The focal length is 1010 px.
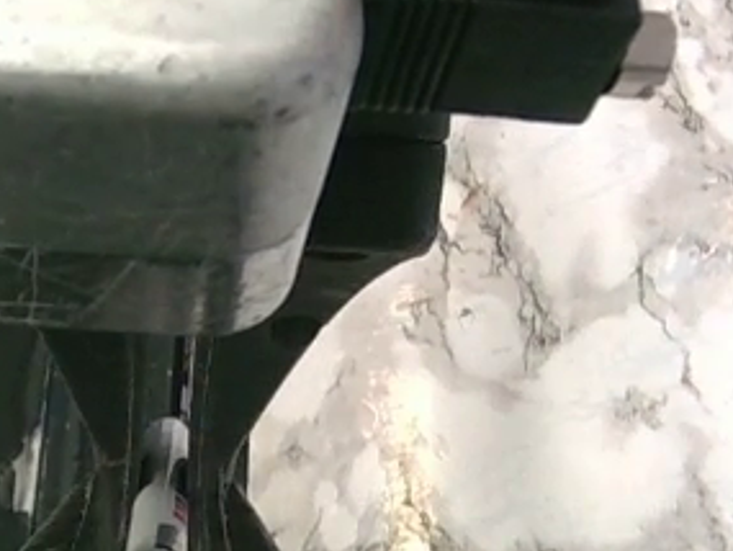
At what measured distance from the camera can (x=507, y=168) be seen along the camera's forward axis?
1.347ft

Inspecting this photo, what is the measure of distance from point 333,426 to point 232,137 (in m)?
0.34

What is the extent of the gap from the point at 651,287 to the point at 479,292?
0.06 meters

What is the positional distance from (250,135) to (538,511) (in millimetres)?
312

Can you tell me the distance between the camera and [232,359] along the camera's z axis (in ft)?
0.51

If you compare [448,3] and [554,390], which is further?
[554,390]

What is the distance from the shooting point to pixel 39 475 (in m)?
0.41

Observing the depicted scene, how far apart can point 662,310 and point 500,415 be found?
0.213 feet

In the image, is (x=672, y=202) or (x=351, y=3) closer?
(x=351, y=3)

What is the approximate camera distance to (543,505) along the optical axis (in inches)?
13.58

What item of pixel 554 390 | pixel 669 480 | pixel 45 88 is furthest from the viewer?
pixel 554 390

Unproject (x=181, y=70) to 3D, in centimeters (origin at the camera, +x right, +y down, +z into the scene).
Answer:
(-0.9, -1.0, 4.8)

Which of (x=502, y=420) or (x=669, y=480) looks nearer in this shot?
(x=669, y=480)

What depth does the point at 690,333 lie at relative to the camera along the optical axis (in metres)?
0.36

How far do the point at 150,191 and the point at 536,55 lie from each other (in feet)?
0.08

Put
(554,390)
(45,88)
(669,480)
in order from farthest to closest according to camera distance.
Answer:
(554,390), (669,480), (45,88)

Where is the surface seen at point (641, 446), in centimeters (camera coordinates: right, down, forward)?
(8.9, 5.7, 34.5)

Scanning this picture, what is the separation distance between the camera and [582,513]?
1.117 feet

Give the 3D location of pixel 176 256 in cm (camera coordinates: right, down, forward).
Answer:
(-1.1, -0.1, 6.0)

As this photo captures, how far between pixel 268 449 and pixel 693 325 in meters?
0.16

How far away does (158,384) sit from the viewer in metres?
0.16

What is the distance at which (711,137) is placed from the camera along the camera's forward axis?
390mm

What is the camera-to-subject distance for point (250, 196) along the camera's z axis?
0.182 ft
